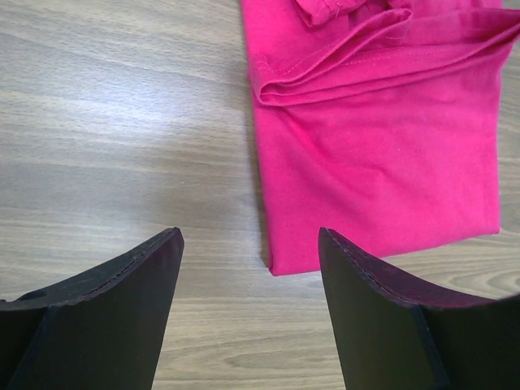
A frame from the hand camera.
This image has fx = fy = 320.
Q1. How far is the red cloth at (376, 99) from me, looking through this camera in cm?
A1. 23 cm.

Q2. What direction, left or right, puts the gripper in line with the red cloth at (376, 99)?
A2. Right.

